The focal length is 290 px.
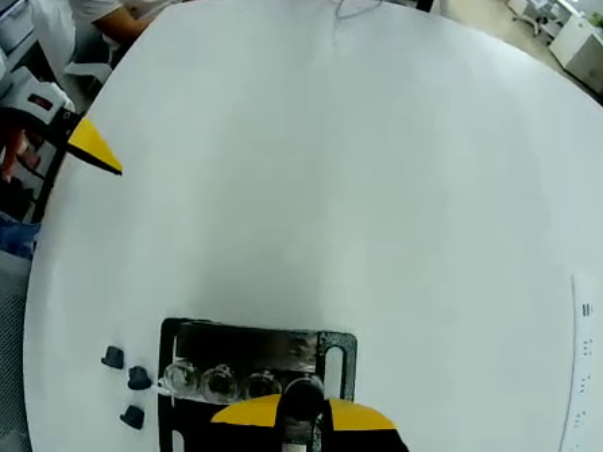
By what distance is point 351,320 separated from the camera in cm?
18.9

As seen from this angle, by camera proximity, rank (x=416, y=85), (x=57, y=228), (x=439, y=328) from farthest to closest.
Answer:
1. (x=416, y=85)
2. (x=57, y=228)
3. (x=439, y=328)

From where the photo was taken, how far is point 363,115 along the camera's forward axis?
25.6 cm

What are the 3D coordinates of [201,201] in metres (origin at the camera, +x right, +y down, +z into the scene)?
(-0.080, -0.021, 0.220)

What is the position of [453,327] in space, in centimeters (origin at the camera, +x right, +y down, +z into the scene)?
(11.8, 7.4, 18.7)

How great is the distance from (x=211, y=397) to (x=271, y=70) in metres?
0.302

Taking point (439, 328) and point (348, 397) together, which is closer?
point (348, 397)

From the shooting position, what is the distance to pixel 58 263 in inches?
7.82

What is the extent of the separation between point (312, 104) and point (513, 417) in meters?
0.346

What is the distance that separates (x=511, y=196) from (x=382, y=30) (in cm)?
27.9

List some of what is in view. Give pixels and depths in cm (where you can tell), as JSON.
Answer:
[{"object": "dark vise", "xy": [258, 348], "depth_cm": 14.4}, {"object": "white strip", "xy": [576, 391]}, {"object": "dark rubber stopper", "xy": [301, 394], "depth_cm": 10.8}]

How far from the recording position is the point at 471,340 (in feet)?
0.600

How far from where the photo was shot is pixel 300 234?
211 mm

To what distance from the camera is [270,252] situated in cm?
20.6

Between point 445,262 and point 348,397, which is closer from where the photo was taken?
point 348,397

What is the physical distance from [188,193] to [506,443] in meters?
0.358

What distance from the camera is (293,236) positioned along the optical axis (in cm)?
21.0

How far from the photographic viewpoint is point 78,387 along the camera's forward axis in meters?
0.159
